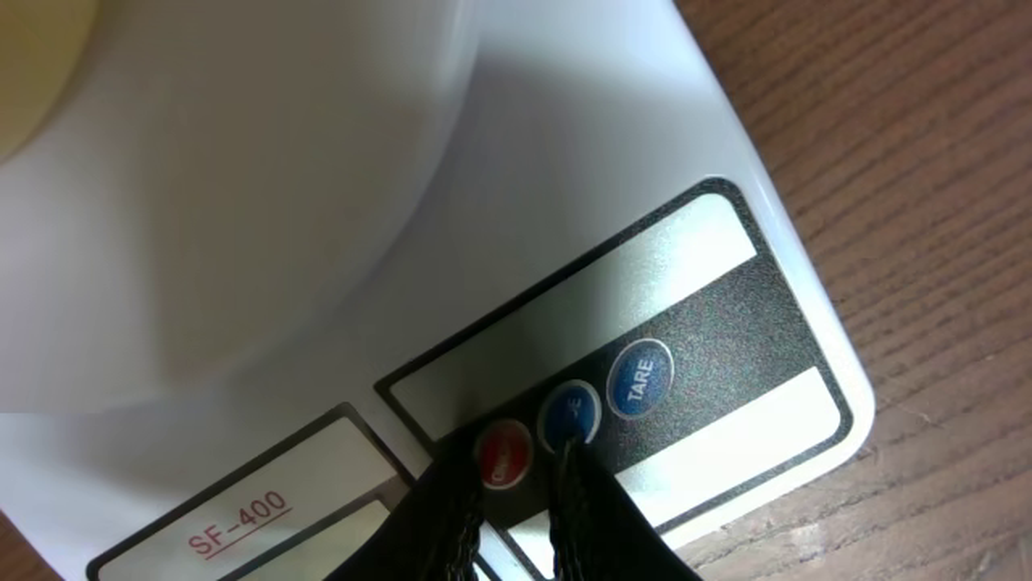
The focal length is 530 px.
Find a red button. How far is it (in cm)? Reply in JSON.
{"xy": [503, 457], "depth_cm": 9.5}
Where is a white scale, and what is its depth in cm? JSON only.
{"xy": [694, 291], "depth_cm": 8.7}
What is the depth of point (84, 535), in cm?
10.0
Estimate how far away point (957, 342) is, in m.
0.105
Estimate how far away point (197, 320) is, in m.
0.074
